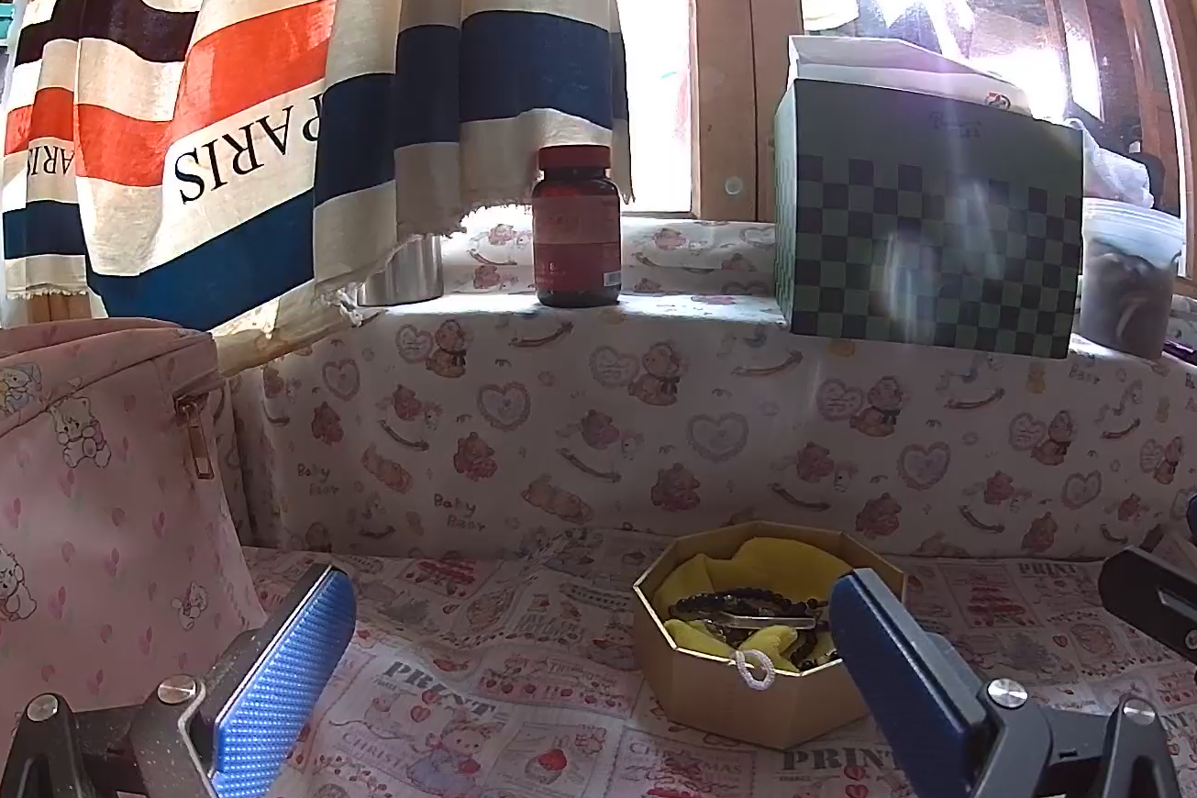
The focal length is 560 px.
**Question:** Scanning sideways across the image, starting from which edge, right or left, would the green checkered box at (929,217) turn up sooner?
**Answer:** right

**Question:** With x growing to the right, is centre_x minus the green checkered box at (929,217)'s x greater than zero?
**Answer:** no

